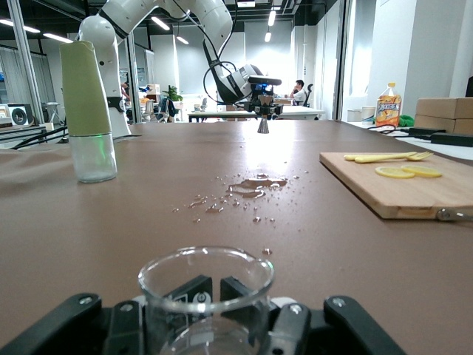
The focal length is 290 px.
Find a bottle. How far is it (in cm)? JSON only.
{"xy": [388, 107], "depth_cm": 131.8}
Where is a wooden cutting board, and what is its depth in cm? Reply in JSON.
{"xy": [416, 197], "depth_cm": 35.4}
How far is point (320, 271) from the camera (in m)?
0.241
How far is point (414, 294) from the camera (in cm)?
21.0
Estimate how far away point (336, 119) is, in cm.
162.6
